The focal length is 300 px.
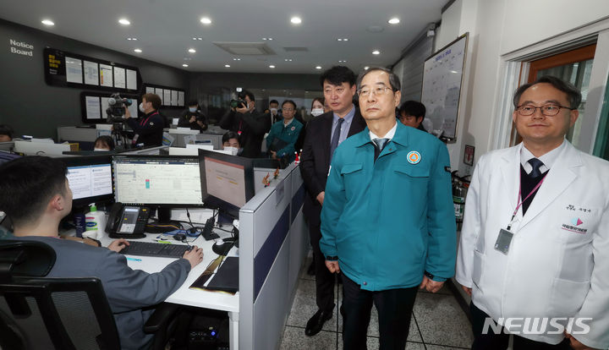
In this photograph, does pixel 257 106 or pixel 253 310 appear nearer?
pixel 253 310

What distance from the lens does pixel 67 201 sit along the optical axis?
111 cm

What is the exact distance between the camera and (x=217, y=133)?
5.28 m

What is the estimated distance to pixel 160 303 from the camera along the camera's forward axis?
127 cm

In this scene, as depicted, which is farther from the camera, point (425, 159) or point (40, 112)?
point (40, 112)

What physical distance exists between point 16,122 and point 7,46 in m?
1.25

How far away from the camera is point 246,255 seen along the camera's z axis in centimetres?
119

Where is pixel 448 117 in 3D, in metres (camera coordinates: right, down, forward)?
(1.54, -0.61, 3.24)

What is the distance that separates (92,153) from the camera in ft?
6.66

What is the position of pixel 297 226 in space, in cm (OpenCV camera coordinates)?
(-6, 40, 234)

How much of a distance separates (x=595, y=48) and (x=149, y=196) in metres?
2.63

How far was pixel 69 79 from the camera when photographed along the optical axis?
6195 millimetres

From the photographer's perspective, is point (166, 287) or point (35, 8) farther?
point (35, 8)

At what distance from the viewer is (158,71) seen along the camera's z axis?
8.98 meters

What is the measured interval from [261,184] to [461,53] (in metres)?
2.41

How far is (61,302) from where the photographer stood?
0.87 meters

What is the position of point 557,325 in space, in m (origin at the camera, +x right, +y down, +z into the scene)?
(0.95, 0.56, 1.14)

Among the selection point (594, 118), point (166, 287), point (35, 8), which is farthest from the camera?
point (35, 8)

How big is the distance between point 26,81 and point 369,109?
268 inches

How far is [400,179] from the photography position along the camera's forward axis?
123 cm

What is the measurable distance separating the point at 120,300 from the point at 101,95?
296 inches

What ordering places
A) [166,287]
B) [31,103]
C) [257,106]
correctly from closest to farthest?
[166,287], [31,103], [257,106]

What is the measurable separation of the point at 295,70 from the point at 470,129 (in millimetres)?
7588
